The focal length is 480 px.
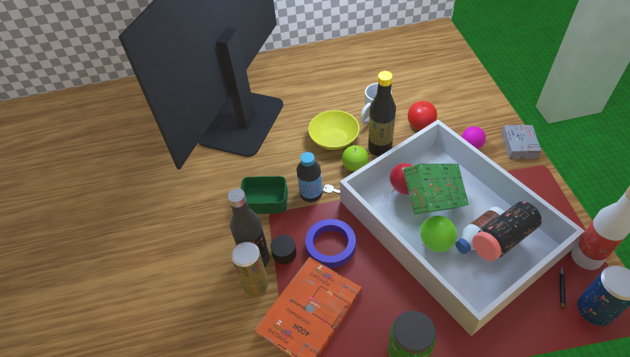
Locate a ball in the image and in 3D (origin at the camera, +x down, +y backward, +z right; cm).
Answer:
(475,136), at (-10.0, -115.9, 38.3)

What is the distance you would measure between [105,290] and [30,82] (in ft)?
2.42

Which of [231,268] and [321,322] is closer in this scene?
[321,322]

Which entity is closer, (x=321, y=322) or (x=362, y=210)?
(x=321, y=322)

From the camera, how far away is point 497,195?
1.11 metres

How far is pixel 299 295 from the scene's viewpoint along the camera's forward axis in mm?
965

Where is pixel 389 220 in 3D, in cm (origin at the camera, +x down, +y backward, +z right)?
(9.4, -108.1, 16.7)

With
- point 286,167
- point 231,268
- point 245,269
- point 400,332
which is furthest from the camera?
point 286,167

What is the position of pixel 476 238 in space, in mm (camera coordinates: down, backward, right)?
(116, -938, 313)

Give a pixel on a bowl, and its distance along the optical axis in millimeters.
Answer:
[333,129], 1265 millimeters

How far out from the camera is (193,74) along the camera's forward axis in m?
1.01

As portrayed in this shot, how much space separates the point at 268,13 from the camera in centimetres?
129.4

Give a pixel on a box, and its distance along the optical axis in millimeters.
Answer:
(435, 187), 975 millimeters

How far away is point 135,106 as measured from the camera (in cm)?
137.0

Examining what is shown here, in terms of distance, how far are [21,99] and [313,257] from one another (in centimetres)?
102.4

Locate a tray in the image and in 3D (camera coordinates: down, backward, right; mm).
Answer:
(265, 193), at (36, -1147, -117)

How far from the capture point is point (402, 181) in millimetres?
1048

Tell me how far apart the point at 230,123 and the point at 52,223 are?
49.1cm

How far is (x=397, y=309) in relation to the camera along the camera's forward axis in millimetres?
956

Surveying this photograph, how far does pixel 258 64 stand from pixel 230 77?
1.085 ft

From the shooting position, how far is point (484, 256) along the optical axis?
3.089ft
